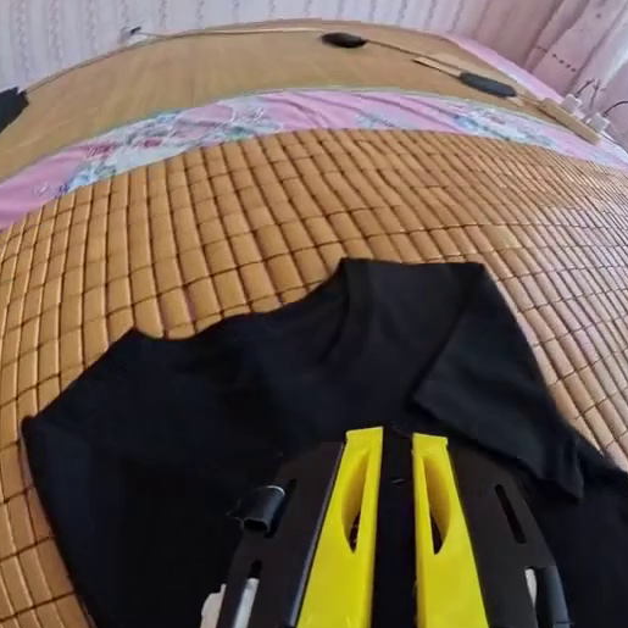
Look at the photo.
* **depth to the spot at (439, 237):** 0.35 meters.
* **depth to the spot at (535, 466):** 0.20 meters.
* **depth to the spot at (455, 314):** 0.27 meters.
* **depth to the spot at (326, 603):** 0.05 meters.
